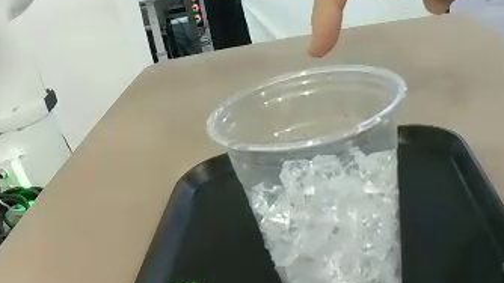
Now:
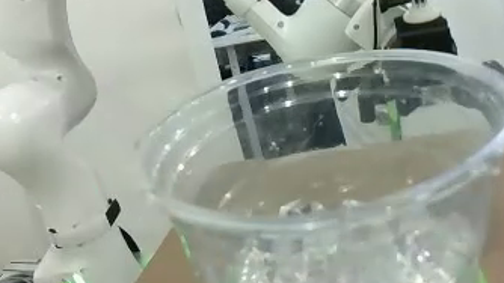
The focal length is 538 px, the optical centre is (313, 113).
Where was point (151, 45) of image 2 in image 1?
out of view
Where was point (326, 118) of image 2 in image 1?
moved
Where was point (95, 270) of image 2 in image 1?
[33, 156]
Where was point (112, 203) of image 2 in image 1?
[49, 93]
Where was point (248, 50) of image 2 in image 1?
[165, 7]
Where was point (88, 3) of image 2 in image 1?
out of view
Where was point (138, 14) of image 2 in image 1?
out of view
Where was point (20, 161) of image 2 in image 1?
out of view
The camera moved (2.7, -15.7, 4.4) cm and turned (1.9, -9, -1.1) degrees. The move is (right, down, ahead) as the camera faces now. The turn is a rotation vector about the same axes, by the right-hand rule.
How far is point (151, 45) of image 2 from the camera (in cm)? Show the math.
Same point in image 1: out of view, so can't triangulate
Estimated depth: about 165.7 cm
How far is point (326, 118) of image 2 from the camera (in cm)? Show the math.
Same point in image 1: it moved, so can't triangulate
Estimated depth: about 14.3 cm
